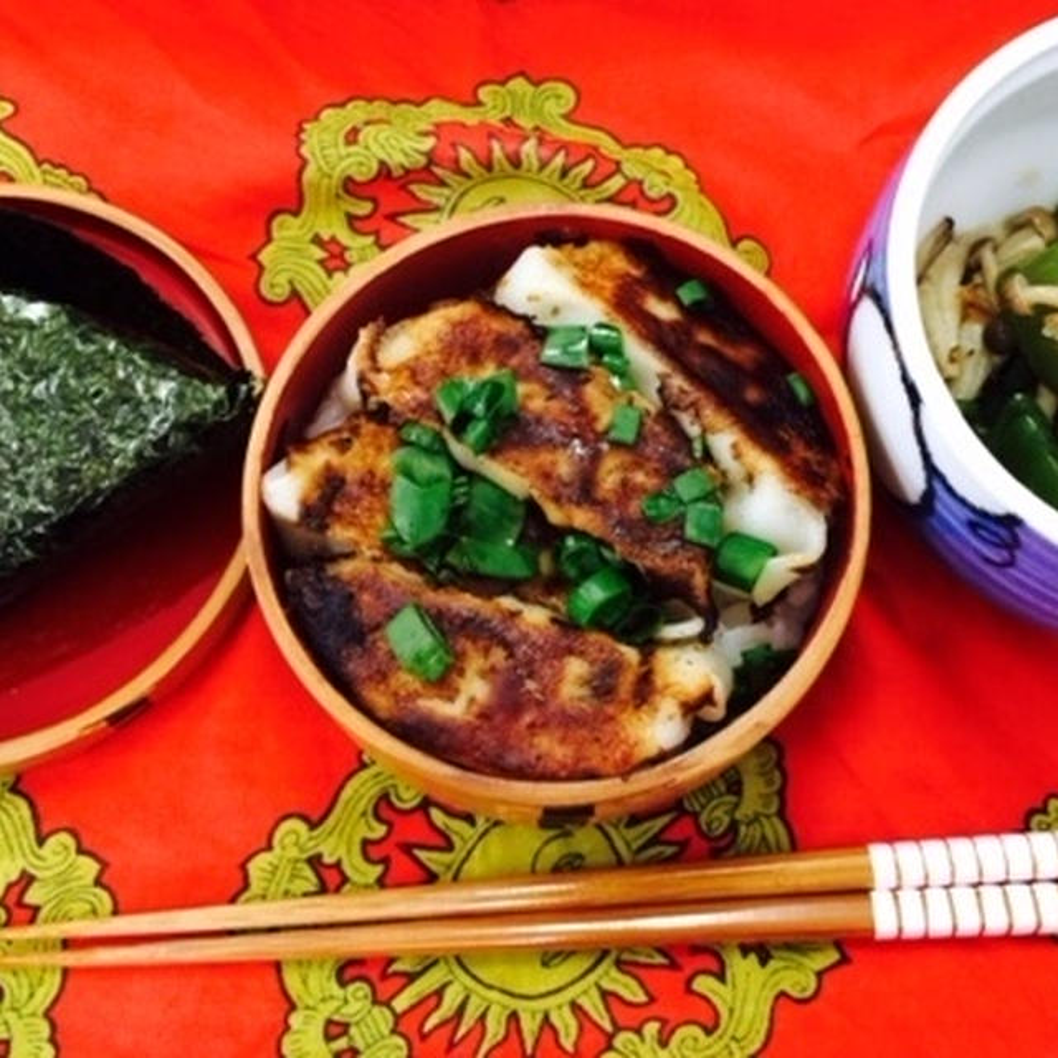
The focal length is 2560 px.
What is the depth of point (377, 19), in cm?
61.7
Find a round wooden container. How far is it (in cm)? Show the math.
Pixel: (462, 276)
Opposite edges: (427, 232), (690, 787)
Apparent span = √((690 - 427)² + (787 - 232)²) = 614 px
Real span ≈ 12.6 cm
Distance from the camera = focal length × real span / apparent span = 2560 × 12.6 / 614 = 52.5 cm
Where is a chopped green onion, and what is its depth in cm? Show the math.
Pixel: (493, 559)
Opposite edges: (448, 552), (538, 566)
Apparent span = √((538 - 448)² + (566 - 552)²) = 91 px
Real span ≈ 1.8 cm
Distance from the camera = focal length × real span / apparent span = 2560 × 1.8 / 91 = 50.6 cm
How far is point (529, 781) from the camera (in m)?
0.490
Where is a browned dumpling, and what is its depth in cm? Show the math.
Pixel: (501, 675)
Opposite edges: (293, 615), (716, 714)
Apparent span = √((716 - 293)² + (714 - 615)²) = 434 px
Real span ≈ 8.4 cm
Distance from the camera = focal length × real span / apparent span = 2560 × 8.4 / 434 = 49.5 cm
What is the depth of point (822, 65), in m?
0.617
